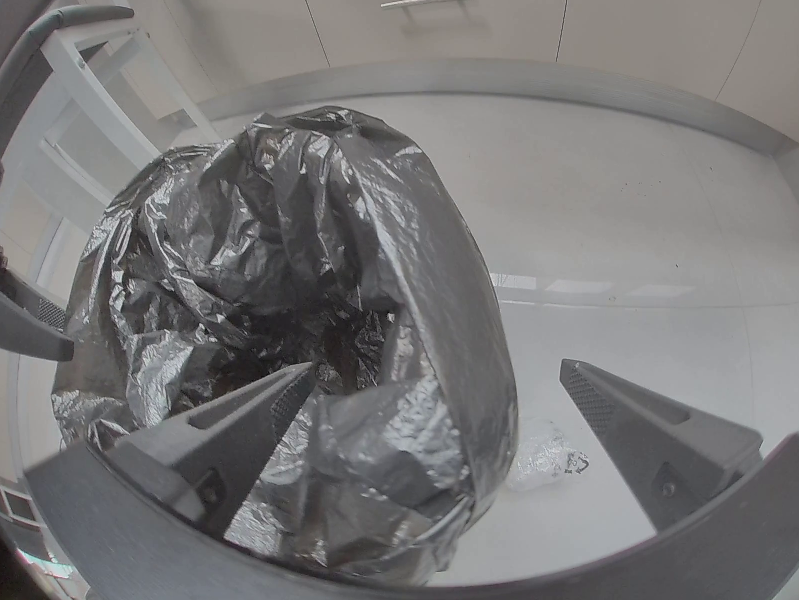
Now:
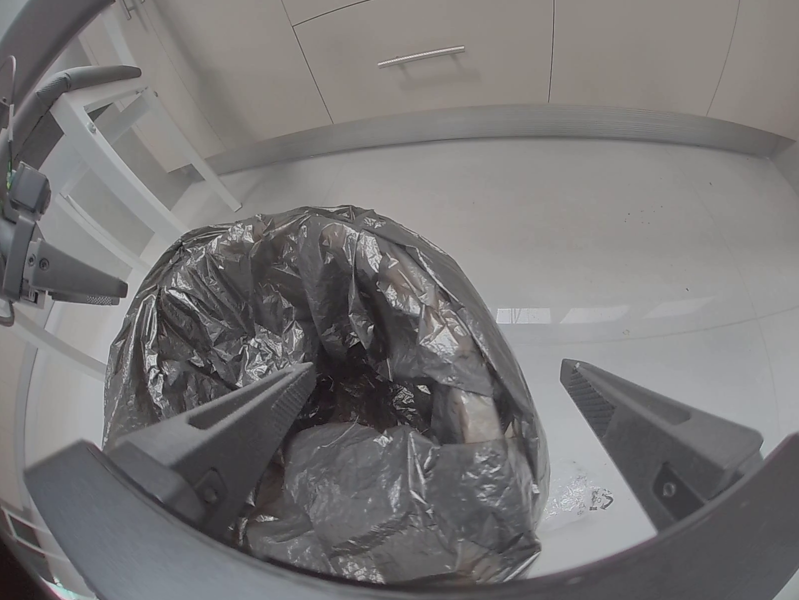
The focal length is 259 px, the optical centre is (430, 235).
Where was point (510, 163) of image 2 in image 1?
[511, 120]
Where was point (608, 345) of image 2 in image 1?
[593, 309]
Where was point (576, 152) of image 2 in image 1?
[579, 118]
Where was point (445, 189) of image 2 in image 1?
[442, 141]
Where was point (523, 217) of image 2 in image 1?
[519, 174]
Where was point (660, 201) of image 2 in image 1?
[659, 177]
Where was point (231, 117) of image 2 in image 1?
[225, 60]
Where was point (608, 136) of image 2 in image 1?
[613, 106]
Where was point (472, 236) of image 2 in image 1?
[465, 188]
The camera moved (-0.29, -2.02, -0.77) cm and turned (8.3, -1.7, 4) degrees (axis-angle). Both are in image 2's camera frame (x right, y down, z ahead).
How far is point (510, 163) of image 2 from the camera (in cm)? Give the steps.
In image 1: (511, 120)
Lens distortion: too large to triangulate
Depth ≈ 51.7 cm
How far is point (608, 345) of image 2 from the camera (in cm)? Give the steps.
In image 1: (593, 309)
Lens distortion: too large to triangulate
Depth ≈ 27.5 cm
